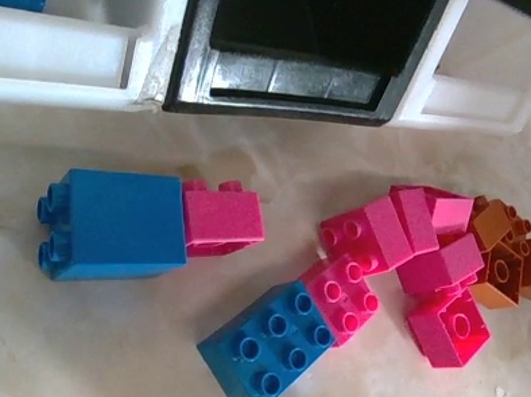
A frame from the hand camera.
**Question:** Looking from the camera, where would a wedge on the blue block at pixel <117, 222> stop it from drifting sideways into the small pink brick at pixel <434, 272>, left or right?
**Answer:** right

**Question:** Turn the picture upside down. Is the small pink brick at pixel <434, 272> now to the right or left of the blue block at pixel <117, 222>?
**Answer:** left

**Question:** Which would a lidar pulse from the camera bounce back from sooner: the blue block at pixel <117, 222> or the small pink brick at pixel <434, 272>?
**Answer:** the blue block

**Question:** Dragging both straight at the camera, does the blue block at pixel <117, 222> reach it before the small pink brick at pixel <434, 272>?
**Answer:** yes

